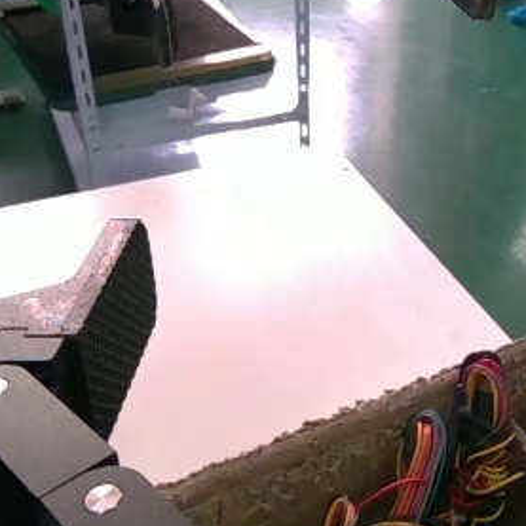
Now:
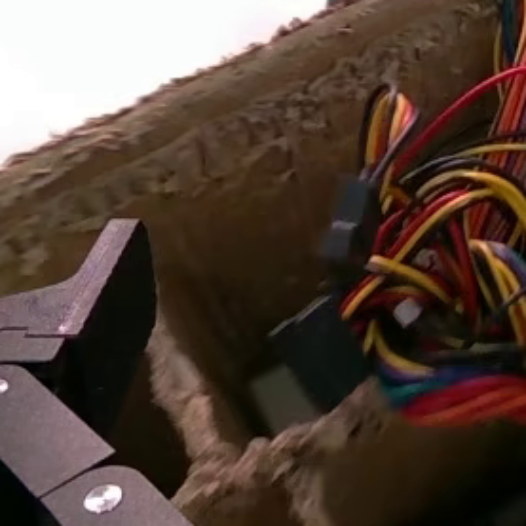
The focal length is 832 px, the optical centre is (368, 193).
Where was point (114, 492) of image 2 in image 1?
on the gripper
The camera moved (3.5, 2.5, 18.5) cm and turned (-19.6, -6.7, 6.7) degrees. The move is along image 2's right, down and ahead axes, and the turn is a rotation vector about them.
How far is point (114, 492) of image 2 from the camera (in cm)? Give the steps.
Match in image 1: it moves with the camera, so can't triangulate
Depth ≈ 8.1 cm
